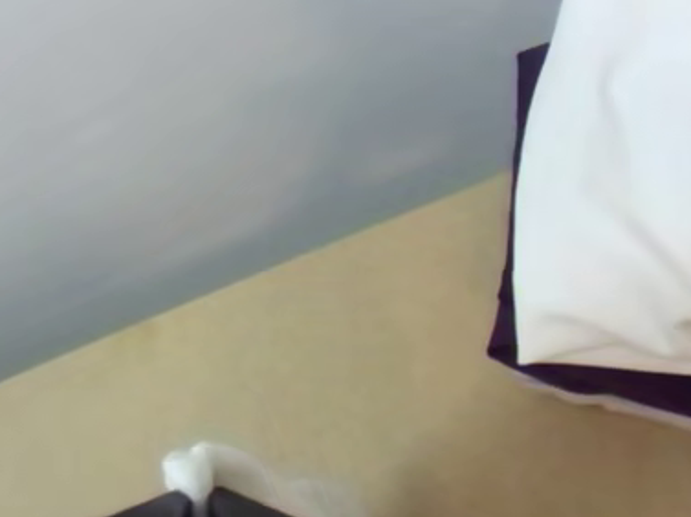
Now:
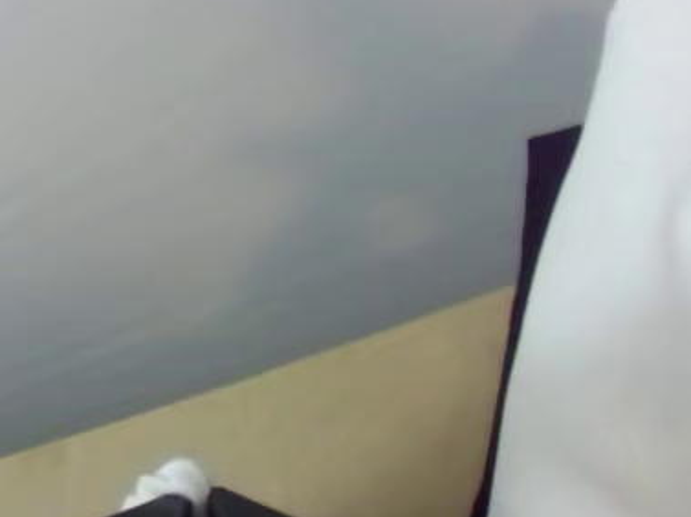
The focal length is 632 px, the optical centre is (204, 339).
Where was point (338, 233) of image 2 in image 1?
[368, 147]
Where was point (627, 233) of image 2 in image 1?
[581, 96]
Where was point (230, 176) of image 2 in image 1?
[282, 99]
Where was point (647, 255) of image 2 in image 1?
[594, 107]
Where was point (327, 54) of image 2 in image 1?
[360, 1]
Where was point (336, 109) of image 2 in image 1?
[367, 44]
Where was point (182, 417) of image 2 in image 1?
[256, 287]
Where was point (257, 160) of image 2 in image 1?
[304, 86]
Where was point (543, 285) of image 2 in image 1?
[531, 131]
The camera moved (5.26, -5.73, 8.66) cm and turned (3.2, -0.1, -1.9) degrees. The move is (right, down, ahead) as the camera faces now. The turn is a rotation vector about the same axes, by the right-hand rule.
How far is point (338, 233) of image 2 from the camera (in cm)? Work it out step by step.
Same point in image 1: (368, 147)
Lens distortion: too large to triangulate
Depth: about 43.8 cm
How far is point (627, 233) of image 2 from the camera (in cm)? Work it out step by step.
Same point in image 1: (581, 96)
Lens distortion: too large to triangulate
Depth: about 13.4 cm
